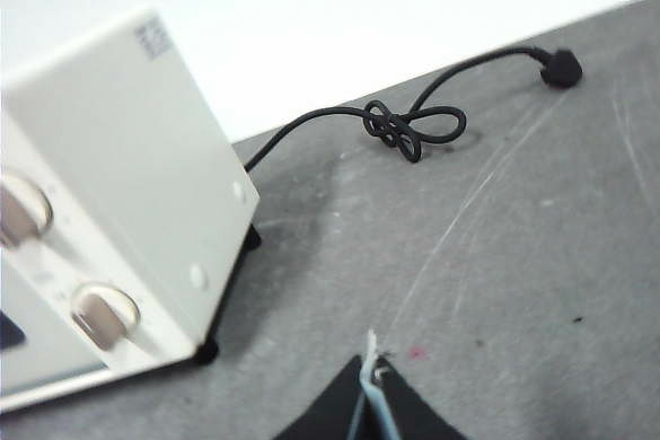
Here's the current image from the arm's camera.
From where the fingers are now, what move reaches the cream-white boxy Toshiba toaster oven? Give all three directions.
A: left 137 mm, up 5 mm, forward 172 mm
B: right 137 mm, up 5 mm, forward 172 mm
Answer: A: left 137 mm, up 5 mm, forward 172 mm
